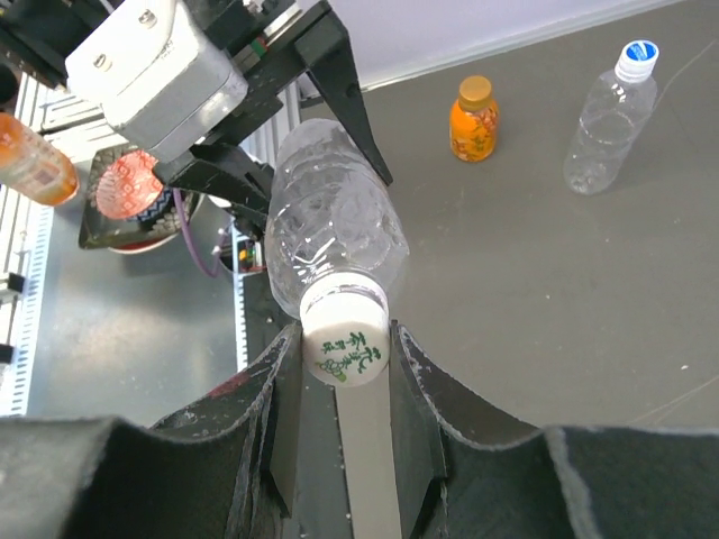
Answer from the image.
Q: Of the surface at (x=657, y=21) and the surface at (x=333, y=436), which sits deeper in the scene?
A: The surface at (x=657, y=21)
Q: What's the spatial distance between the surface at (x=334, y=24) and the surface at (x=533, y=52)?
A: 62.6 cm
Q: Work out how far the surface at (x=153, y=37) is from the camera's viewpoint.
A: 12.9 cm
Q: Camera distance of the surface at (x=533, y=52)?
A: 68.1 cm
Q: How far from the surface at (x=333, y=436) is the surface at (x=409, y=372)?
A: 47.9 cm
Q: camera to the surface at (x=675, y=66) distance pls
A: 62.0 cm
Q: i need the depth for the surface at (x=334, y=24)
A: 17.8 cm
